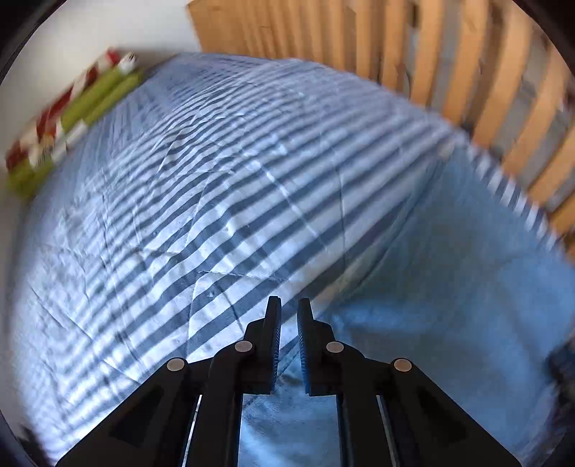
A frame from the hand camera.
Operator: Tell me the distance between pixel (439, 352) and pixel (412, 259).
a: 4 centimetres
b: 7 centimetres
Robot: b: 7 centimetres
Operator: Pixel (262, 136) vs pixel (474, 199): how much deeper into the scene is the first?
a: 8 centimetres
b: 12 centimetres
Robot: a: 8 centimetres
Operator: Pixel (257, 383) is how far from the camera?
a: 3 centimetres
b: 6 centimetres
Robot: b: 6 centimetres
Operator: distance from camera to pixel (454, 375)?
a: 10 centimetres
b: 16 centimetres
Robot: a: 10 centimetres
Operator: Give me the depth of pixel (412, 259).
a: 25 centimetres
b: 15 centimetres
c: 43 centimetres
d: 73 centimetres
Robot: b: 15 centimetres
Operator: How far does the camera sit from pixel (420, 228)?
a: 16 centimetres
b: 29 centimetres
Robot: a: 16 centimetres
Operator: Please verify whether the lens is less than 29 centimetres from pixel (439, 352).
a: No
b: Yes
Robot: b: Yes
